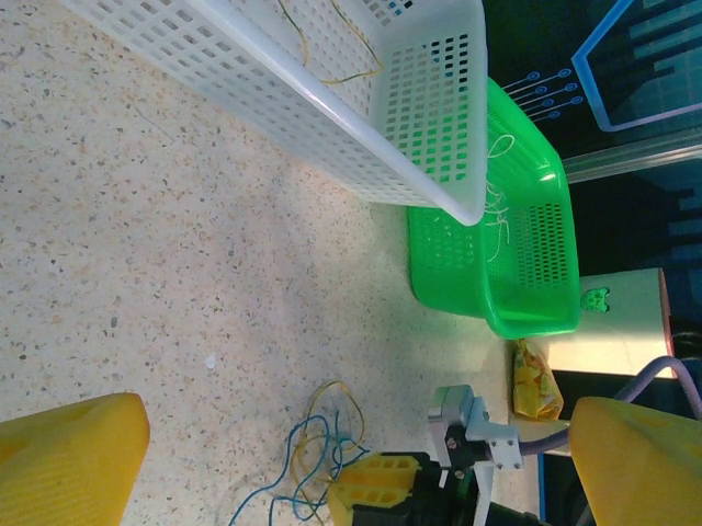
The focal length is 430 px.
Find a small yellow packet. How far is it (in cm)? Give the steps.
Location: (538, 395)
Endpoints: (514, 379), (554, 379)
Apparent span = 554 - 514 = 40 px
True span ≈ 5.5 cm
Distance = focal length × true span / apparent span = 430 × 5.5 / 40 = 59.1 cm
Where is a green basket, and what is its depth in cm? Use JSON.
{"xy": [506, 271], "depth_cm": 66.5}
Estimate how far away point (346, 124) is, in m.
0.224
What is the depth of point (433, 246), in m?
0.423
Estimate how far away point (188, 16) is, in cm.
18.8
